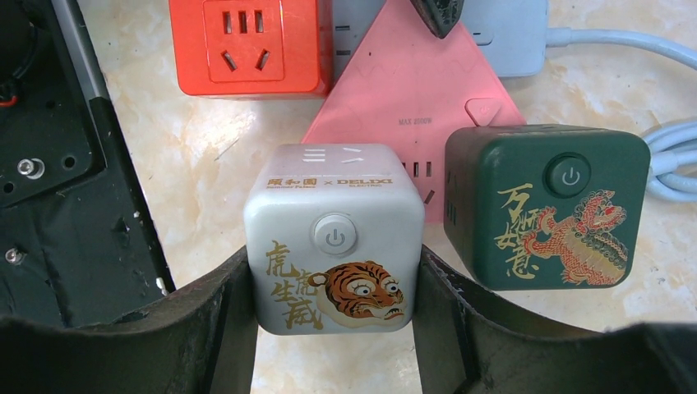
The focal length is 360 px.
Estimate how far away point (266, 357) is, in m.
0.21
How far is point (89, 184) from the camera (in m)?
0.22
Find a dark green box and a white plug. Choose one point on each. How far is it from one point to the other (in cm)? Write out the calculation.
Dark green box: at (545, 180), depth ≈ 12.2 cm
White plug: at (334, 204), depth ≈ 10.8 cm
Offset in the image plane ≈ 7.2 cm
Depth offset = 12.2 − 10.8 = 1.4 cm
Distance = √(offset in the image plane² + depth offset²) = √(7.2² + 1.4²) = 7.3 cm
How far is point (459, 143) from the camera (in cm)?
15.3
